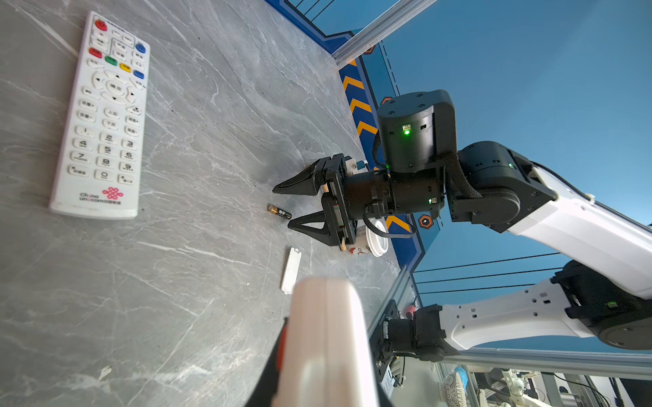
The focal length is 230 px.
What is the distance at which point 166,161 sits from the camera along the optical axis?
24.4 cm

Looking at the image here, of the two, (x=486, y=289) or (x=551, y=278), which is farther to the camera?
(x=486, y=289)

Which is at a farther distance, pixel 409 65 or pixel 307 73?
pixel 409 65

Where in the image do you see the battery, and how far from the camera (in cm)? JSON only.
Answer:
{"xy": [279, 212], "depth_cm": 35.0}

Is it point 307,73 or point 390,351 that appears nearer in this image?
point 390,351

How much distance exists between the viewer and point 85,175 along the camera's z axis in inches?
6.71

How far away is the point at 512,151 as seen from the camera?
0.247 meters

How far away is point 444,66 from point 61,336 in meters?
0.892

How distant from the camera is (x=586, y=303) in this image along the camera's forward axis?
0.303 metres

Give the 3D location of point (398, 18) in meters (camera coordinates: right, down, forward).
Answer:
(0.252, -0.523, 0.706)

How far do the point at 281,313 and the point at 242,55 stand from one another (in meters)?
0.395

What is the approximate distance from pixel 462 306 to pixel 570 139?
0.500 meters

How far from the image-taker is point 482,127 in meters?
0.653

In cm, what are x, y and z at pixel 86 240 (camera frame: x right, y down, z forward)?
(-18.1, 3.0, 17.9)

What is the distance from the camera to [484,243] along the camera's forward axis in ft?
2.252

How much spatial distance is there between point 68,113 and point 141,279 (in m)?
0.137

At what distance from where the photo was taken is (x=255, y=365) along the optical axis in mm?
263

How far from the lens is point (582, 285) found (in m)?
0.308
